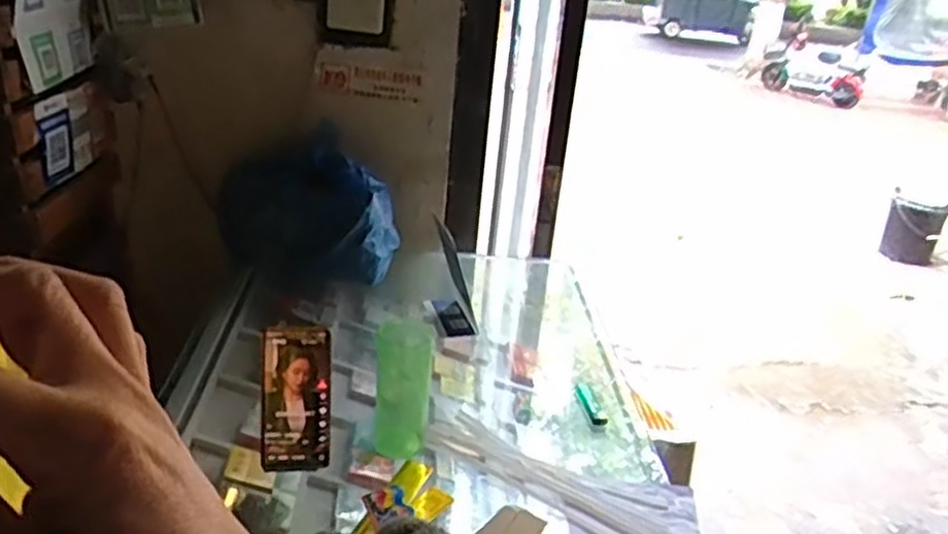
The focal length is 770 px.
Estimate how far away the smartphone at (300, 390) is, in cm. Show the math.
Edge pixels: (295, 325), (295, 471)
Physical size across the line of sight ≈ 16.0 cm
Apparent size = 471 − 325 = 146 px
Depth = focal length × physical size ÷ apparent size = 770 × 16.0 ÷ 146 = 84.4 cm
